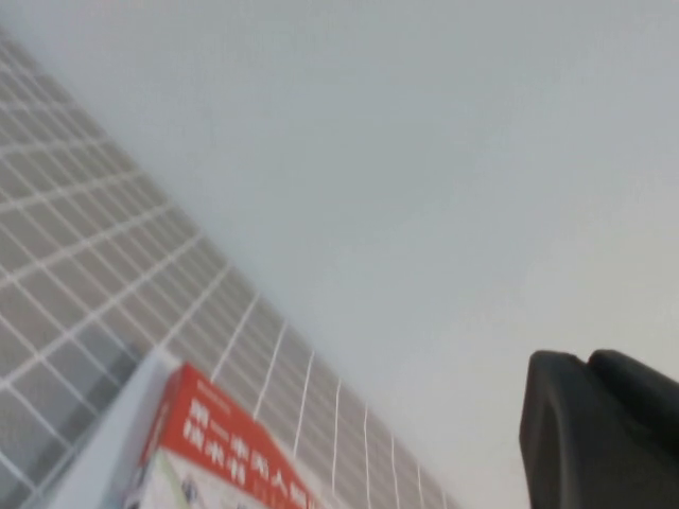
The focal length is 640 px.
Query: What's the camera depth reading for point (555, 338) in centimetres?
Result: 73.8 centimeters
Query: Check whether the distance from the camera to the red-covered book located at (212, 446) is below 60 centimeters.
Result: Yes
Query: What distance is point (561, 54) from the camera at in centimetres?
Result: 63.7 centimeters
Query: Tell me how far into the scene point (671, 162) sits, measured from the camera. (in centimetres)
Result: 65.5 centimeters
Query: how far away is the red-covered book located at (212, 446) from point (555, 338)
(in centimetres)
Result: 48.1 centimeters
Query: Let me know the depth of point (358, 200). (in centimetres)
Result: 72.3 centimeters
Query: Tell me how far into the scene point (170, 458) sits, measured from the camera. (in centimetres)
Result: 34.5 centimeters
